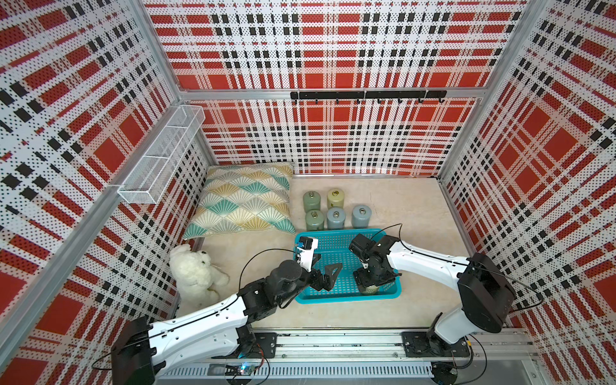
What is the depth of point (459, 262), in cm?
48.8
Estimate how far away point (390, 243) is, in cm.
62.1
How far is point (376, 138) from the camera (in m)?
1.124
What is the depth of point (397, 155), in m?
1.209
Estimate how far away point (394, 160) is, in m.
1.231
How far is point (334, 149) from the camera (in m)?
1.176
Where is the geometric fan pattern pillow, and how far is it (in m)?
(251, 197), 0.936 m
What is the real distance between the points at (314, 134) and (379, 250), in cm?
67.9
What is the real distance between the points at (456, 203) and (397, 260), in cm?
76.9
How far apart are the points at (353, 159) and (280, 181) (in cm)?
41.4
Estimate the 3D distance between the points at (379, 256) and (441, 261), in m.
0.154
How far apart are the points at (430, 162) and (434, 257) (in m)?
0.821
